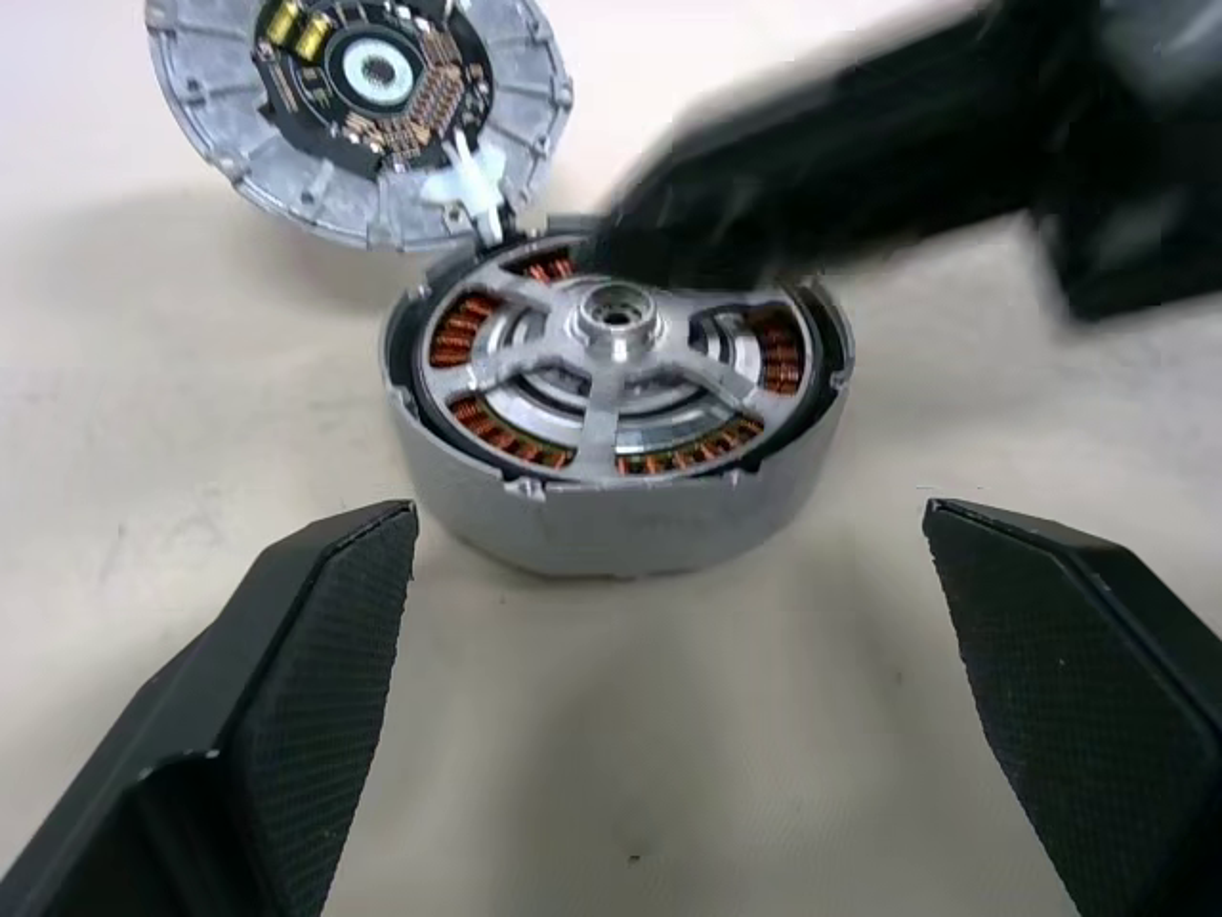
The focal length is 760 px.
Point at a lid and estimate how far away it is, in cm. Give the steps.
Pixel: (379, 123)
Endpoints: (182, 126), (562, 126)
Size in pixels = 562 − 182 = 380 px
Real size ≈ 8.1 cm
Depth = focal length × real size / size in pixels = 760 × 8.1 / 380 = 16.2 cm
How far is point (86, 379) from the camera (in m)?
0.171
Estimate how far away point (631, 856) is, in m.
0.102
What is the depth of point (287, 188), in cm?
15.4
